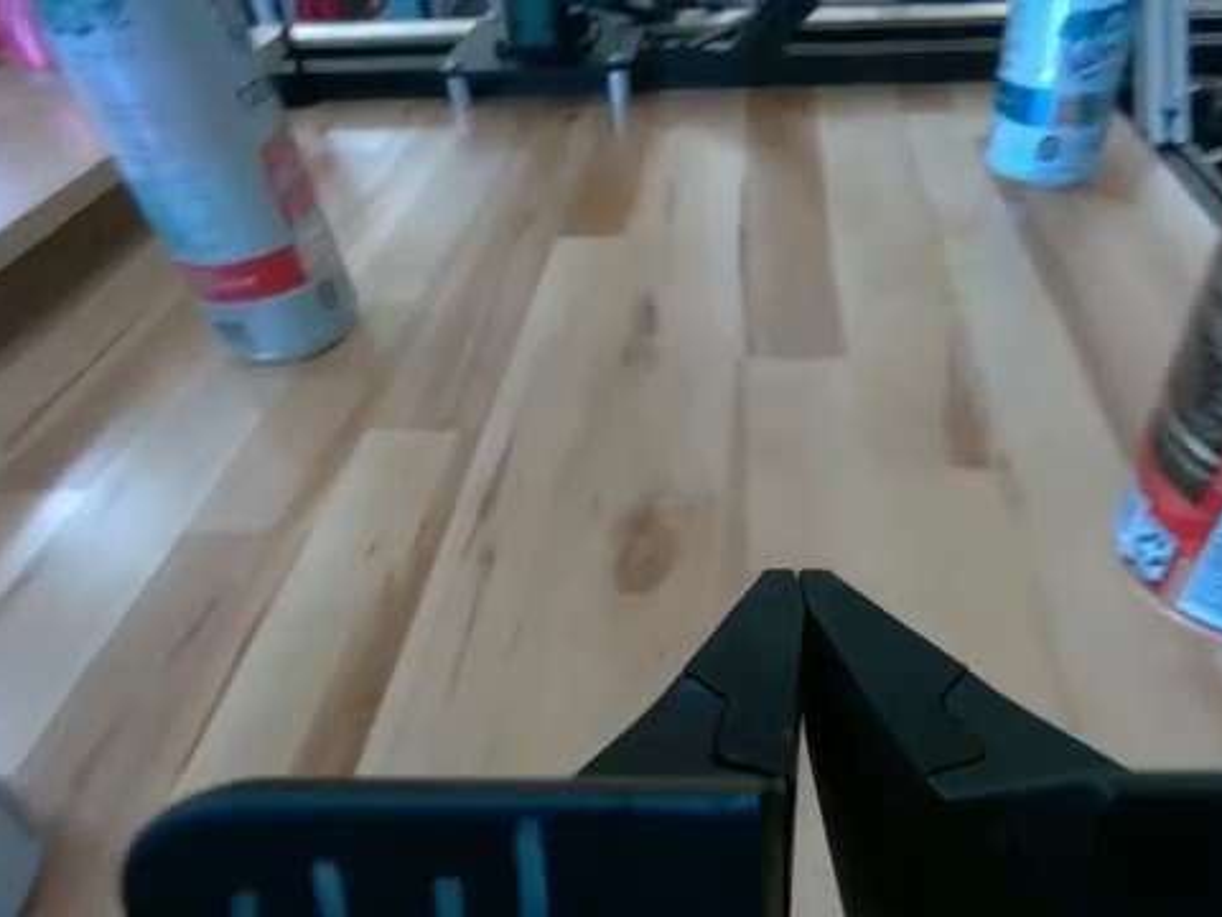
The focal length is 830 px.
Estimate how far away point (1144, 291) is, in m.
0.347
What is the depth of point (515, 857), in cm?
3.5
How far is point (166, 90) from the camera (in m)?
0.258
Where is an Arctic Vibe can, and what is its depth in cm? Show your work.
Position in the image: (1039, 77)
Endpoints: (999, 79), (1112, 97)
Size in pixels = √((1112 - 999)² + (97 - 79)²) = 114 px
Physical size ≈ 5.4 cm
Distance from the camera = focal length × physical size / size in pixels = 830 × 5.4 / 114 = 39.3 cm
